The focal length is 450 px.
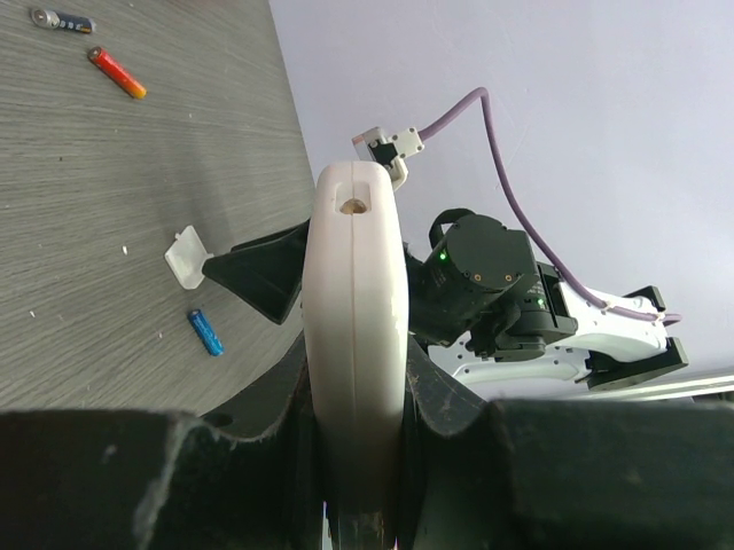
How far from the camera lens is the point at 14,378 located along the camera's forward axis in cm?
20.2

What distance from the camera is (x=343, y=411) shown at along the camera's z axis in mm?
75

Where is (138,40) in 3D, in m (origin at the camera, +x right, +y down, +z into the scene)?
(-0.179, -0.184, 0.346)

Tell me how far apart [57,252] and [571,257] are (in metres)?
0.757

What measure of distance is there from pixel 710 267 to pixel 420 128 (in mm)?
547

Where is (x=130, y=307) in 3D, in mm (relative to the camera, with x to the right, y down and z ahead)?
(-151, 19, 283)

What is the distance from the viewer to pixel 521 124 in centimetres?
74.3

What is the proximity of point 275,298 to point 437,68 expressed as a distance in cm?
56.9

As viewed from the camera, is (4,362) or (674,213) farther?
(674,213)

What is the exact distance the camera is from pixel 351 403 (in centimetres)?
7.4

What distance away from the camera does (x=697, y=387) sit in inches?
31.21

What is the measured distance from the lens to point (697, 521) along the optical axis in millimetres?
28

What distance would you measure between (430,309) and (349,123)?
53.0 centimetres

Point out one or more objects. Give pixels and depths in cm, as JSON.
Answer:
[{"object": "remote control", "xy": [356, 344], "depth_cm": 6.9}]

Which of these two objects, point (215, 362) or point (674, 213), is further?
point (674, 213)

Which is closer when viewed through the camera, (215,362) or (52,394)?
(52,394)

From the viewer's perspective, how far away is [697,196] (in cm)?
73.2

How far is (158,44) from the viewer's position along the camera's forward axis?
0.374 m
